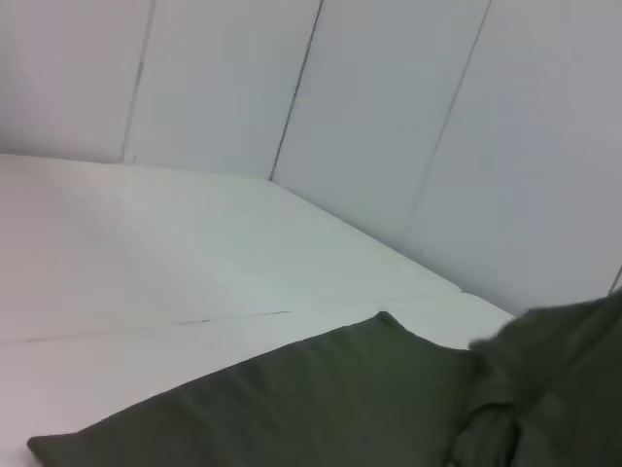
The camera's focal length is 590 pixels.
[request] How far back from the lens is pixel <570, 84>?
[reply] 100.1 centimetres
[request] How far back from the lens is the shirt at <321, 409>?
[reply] 55.3 centimetres
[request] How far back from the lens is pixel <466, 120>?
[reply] 112.9 centimetres
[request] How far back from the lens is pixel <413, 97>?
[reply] 120.2 centimetres
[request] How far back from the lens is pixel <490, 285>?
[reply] 109.9 centimetres
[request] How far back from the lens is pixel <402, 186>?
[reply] 122.3 centimetres
